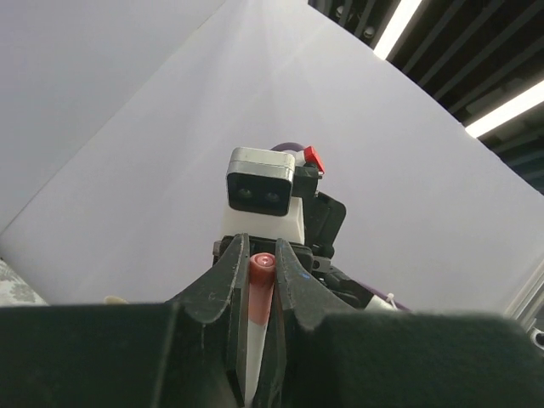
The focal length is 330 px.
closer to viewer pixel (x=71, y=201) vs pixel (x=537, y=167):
pixel (x=71, y=201)
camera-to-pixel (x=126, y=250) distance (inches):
31.6
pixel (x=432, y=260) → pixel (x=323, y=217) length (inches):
23.5
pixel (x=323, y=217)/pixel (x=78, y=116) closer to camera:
pixel (x=323, y=217)
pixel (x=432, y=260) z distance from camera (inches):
30.6
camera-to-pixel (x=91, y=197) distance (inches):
32.5
